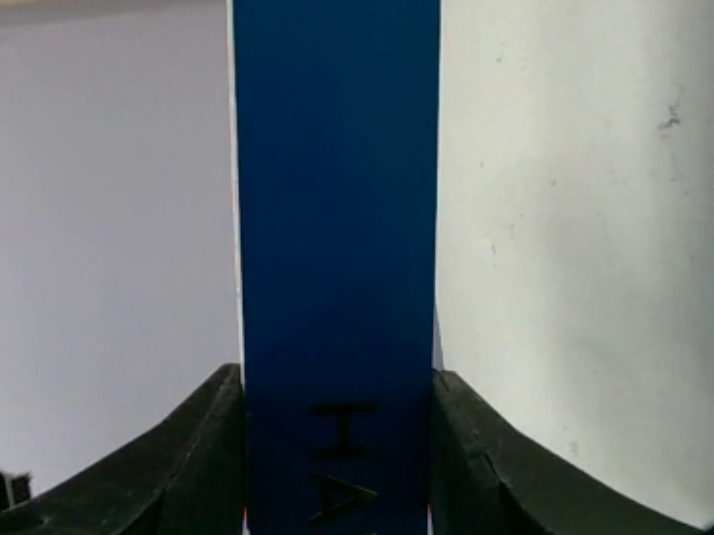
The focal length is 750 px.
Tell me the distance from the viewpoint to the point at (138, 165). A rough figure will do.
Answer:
64 centimetres
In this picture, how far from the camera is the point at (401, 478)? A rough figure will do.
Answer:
13 centimetres
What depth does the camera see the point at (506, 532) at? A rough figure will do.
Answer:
7 centimetres
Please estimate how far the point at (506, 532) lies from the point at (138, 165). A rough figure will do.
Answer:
62 centimetres
